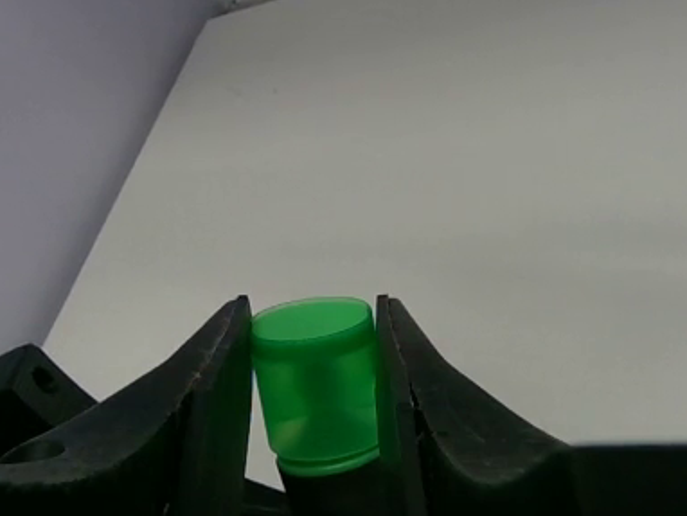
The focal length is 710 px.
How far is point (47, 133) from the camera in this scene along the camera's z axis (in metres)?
0.712

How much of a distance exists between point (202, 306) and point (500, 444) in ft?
1.656

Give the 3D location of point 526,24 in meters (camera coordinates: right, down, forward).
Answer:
(0.130, -0.166, 0.498)

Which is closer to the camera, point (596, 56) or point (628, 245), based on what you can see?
point (628, 245)

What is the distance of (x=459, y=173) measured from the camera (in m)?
0.470

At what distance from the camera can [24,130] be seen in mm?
694

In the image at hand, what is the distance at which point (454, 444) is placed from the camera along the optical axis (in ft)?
0.251

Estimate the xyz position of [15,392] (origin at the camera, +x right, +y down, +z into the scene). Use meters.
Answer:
(-0.070, 0.029, 0.152)

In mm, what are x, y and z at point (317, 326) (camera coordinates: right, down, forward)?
(-5, 12, 130)

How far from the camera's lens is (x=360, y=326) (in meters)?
0.124

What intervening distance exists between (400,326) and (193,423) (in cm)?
5.1

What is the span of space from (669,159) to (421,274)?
15.8 cm

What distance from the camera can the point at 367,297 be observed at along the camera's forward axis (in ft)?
1.529

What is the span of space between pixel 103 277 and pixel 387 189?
1.038 ft

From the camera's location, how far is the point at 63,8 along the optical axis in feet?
2.357

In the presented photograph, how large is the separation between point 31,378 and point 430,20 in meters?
0.481

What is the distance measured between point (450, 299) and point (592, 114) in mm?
142

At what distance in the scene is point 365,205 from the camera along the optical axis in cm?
50.9

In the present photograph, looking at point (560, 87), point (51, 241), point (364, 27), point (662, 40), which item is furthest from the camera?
point (51, 241)

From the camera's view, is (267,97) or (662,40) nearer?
(662,40)

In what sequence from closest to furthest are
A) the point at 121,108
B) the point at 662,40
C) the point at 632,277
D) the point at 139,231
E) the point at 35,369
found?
the point at 35,369 < the point at 632,277 < the point at 662,40 < the point at 139,231 < the point at 121,108

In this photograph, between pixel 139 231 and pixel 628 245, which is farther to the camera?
pixel 139 231

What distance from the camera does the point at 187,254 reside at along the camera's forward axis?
60.9cm
